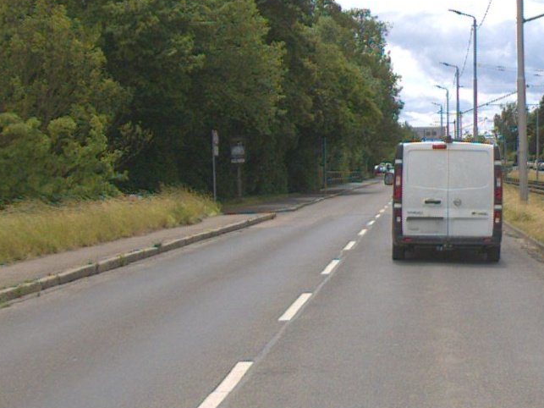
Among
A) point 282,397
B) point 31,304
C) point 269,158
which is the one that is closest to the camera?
point 282,397

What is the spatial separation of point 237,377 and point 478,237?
12.0m

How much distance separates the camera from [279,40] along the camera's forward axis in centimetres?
6476

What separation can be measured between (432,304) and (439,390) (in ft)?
19.8

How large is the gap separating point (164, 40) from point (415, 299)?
37.3m

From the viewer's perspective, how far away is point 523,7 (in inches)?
1440

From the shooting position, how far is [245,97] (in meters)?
54.6

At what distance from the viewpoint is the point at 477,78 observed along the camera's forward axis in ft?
225

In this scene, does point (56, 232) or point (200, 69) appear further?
point (200, 69)

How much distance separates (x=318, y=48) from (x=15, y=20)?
3383 centimetres

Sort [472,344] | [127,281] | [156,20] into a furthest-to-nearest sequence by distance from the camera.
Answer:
[156,20], [127,281], [472,344]

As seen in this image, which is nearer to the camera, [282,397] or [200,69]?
[282,397]

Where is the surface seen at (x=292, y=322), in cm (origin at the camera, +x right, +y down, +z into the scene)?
(20, 111, 1370)

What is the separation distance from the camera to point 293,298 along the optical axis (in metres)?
16.2

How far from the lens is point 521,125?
120ft

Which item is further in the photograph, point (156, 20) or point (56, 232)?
point (156, 20)

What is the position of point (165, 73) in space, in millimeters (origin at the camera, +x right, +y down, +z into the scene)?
(-4005, -4754, 52864)

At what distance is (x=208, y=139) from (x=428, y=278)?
1828 inches

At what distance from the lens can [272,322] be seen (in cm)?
1366

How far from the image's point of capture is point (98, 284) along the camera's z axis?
1970 cm

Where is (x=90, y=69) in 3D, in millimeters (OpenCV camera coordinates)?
(-6287, -4471, 48908)

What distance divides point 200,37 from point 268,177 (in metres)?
22.9

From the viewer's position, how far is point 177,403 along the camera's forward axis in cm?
915
